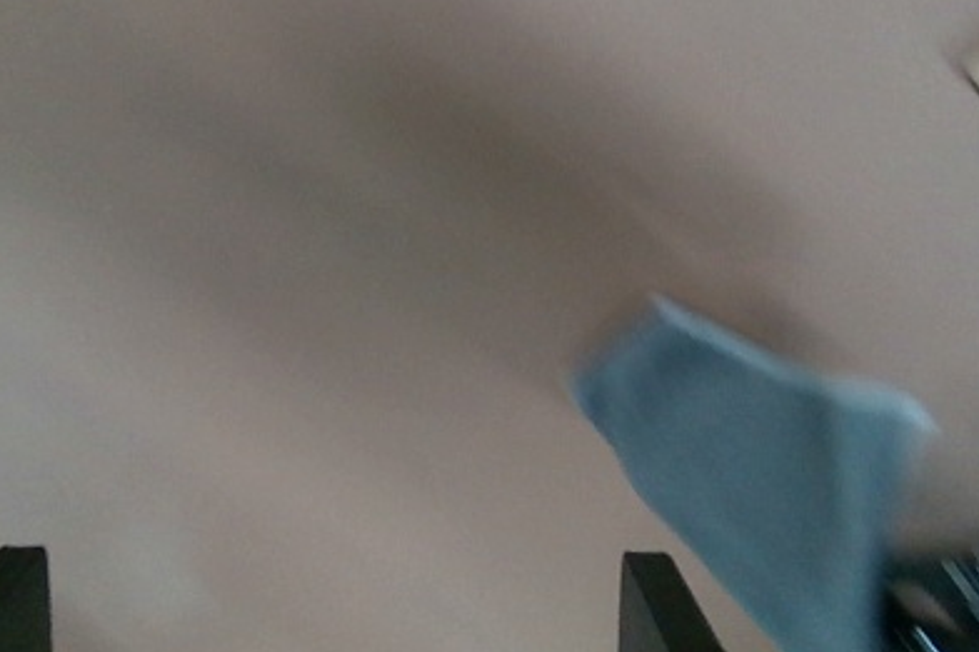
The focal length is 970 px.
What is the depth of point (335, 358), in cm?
54.5
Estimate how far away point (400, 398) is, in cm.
55.3
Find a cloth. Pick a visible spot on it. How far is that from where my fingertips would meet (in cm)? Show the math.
Where the fingertips would meet: pixel (339, 569), depth ~ 16.4 cm
Cloth: pixel (777, 465), depth ~ 49.7 cm
Ahead = object depth - fingertip depth = 49.7 - 16.4 = 33.3 cm
Right of the fingertips ~ 20.5 cm
Down from the fingertips ~ 7.3 cm
Distance = sqrt(ahead**2 + right**2 + down**2) = sqrt(33.3**2 + 20.5**2 + 7.3**2) = 39.8 cm
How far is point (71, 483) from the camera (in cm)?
59.9
